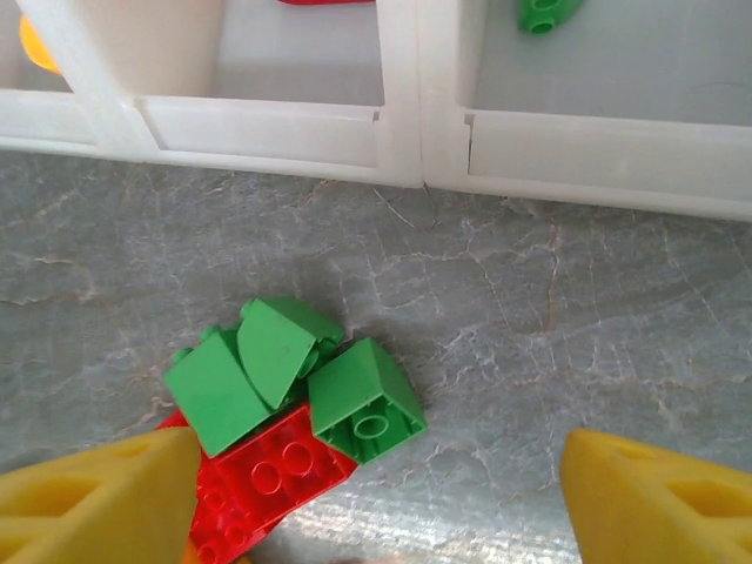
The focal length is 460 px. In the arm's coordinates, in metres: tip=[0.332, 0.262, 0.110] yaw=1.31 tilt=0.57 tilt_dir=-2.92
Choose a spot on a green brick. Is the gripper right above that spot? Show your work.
Green brick: at (217, 400)
Spot straight below the gripper: (450, 376)
Offset right in the image ≈ -0.084 m
Offset up in the image ≈ -0.008 m
Image right, in the arm's axes = (cos(yaw), sin(yaw)) = (cos(1.31), sin(1.31)) = (0.258, 0.966)
Image up, in the arm's axes = (-sin(yaw), cos(yaw)) = (-0.966, 0.258)
Move = offset right · image right + offset up · image up = -0.084 · (0.258, 0.966) + (-0.008) · (-0.966, 0.258) = (-0.014, -0.083) m
Goal = tip + move = (0.332, 0.262) + (-0.014, -0.083) = (0.318, 0.179) m
Length of the move = √((-0.014)² + (-0.083)²) = 0.084 m
Lined up (within 0.02 m)? 0.084 ≥ 0.02, so no
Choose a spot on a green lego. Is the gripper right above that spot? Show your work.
Green lego: at (367, 411)
Spot straight below the gripper: (450, 376)
Offset right in the image ≈ -0.026 m
Offset up in the image ≈ -0.010 m
Image right, in the arm's axes = (cos(yaw), sin(yaw)) = (cos(1.31), sin(1.31)) = (0.258, 0.966)
Image up, in the arm's axes = (-sin(yaw), cos(yaw)) = (-0.966, 0.258)
Move = offset right · image right + offset up · image up = -0.026 · (0.258, 0.966) + (-0.010) · (-0.966, 0.258) = (0.003, -0.028) m
Goal = tip + move = (0.332, 0.262) + (0.003, -0.028) = (0.335, 0.234) m
Length of the move = √(0.003² + (-0.028)²) = 0.028 m
Lined up (within 0.02 m)? 0.028 ≥ 0.02, so no
